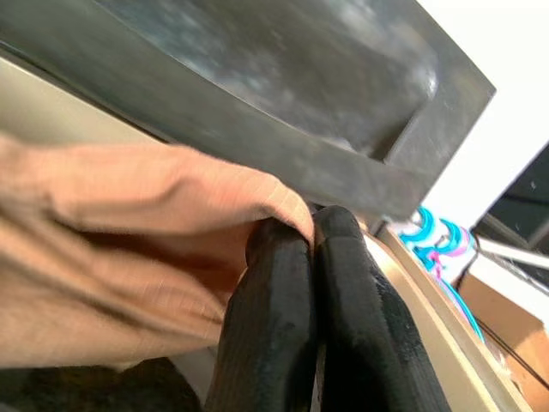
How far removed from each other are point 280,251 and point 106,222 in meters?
0.04

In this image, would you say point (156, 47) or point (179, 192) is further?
point (156, 47)

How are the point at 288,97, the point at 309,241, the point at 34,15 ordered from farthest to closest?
the point at 288,97, the point at 34,15, the point at 309,241

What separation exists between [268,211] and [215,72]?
212mm

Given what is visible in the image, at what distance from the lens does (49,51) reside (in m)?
0.22

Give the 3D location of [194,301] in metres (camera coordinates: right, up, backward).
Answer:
(-0.022, -0.027, -0.094)

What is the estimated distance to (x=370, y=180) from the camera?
12.73 inches

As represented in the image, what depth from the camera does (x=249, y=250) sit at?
73mm

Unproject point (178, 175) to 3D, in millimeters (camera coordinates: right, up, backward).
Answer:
(-21, 6, -77)

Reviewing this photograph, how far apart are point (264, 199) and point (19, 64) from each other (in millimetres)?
237

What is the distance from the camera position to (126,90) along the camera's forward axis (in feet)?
0.79

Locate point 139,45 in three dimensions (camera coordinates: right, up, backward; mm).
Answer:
(-91, 106, -233)

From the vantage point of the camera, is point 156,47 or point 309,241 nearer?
point 309,241

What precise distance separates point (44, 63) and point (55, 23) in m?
0.03

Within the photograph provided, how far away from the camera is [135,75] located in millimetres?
239

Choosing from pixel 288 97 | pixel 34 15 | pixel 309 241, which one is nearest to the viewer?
pixel 309 241

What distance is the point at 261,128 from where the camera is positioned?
27.2 centimetres

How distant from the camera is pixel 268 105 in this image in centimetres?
28.1

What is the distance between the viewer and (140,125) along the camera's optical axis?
25.2 centimetres

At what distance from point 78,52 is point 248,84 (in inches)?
4.58

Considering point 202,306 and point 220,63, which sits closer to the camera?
point 202,306

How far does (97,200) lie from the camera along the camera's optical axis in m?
0.08

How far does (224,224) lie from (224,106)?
0.20 meters
